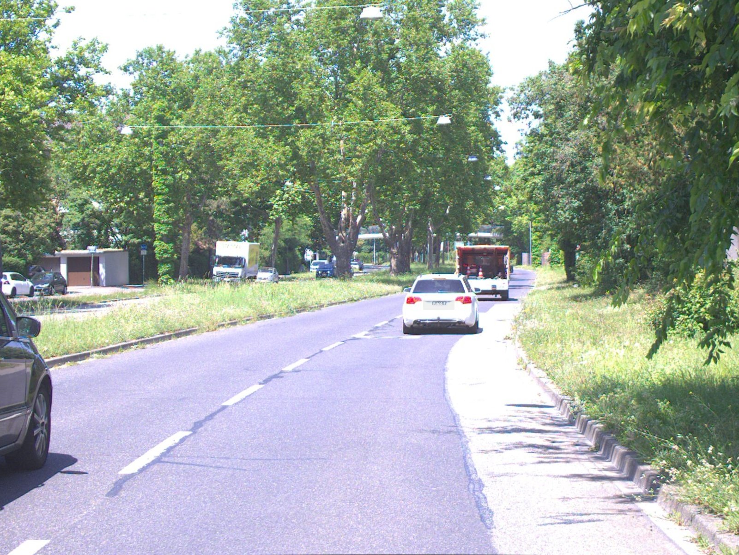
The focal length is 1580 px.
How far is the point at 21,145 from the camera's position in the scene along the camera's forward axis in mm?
57368

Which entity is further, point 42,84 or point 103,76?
point 103,76

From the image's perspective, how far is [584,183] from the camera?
1946 inches

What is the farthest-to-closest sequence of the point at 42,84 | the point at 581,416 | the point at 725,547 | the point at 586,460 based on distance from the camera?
the point at 42,84 > the point at 581,416 > the point at 586,460 > the point at 725,547

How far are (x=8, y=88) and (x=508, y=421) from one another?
1541 inches

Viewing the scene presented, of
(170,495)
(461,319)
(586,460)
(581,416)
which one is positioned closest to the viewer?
(170,495)

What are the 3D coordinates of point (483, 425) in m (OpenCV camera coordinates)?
(1.17, 1.50, 16.24)

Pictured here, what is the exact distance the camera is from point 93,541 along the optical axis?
350 inches

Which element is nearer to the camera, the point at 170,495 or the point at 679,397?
the point at 170,495

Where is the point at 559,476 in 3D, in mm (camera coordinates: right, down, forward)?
(1462, 1520, 12156)

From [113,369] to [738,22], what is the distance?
1745 cm

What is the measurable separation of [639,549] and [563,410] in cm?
913

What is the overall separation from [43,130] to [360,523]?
4894 cm

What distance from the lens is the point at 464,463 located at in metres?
13.0

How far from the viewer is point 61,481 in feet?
37.5

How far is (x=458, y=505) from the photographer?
10.5 m

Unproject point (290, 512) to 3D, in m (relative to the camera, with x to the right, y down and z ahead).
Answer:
(-0.50, 1.47, 10.01)

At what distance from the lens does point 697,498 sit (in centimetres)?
895

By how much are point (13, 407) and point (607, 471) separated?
187 inches

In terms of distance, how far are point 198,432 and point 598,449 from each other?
375 cm

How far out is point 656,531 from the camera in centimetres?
949

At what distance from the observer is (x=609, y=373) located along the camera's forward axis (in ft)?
63.2

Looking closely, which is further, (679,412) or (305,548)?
(679,412)
